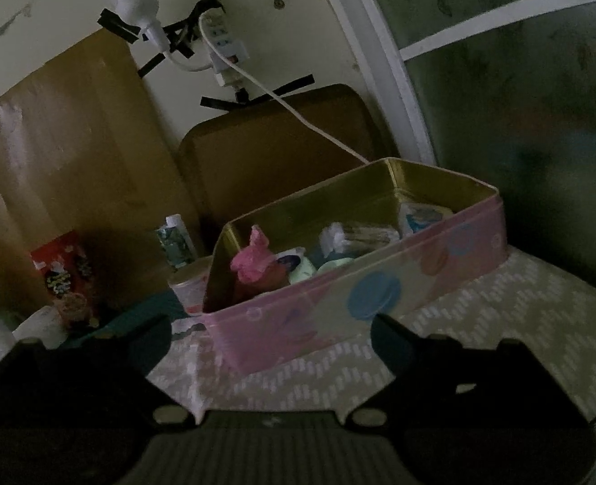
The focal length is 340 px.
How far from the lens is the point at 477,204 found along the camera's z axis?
24.1cm

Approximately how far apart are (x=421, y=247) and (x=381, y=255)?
1.30 inches

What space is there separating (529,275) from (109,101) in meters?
0.658

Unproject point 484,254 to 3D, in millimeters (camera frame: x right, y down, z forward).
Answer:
(158, 11, 251)

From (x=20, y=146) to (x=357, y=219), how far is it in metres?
0.660

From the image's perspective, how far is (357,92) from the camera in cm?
58.4

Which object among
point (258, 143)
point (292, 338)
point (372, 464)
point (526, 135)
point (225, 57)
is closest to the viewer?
point (372, 464)

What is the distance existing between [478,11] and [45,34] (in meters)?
0.750

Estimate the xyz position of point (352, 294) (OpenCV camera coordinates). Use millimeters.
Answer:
(41, 38, 246)

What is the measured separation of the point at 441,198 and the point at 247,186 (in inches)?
12.66

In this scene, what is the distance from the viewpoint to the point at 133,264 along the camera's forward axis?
583 mm

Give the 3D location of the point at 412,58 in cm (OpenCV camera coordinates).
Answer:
(19.7, -30.4, 47.4)

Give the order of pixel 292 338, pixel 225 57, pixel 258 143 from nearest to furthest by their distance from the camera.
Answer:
pixel 292 338, pixel 225 57, pixel 258 143

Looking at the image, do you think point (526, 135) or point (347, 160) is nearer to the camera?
point (526, 135)

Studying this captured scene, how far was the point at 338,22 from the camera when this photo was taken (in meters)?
0.538

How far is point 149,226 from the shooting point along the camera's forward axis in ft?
1.871

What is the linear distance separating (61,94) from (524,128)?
753mm

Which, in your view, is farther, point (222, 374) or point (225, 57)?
point (225, 57)

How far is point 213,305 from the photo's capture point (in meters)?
0.293

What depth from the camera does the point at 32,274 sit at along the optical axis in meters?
0.548

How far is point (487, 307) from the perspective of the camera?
0.730ft

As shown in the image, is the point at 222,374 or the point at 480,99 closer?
the point at 222,374

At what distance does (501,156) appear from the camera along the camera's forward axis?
39.1 centimetres
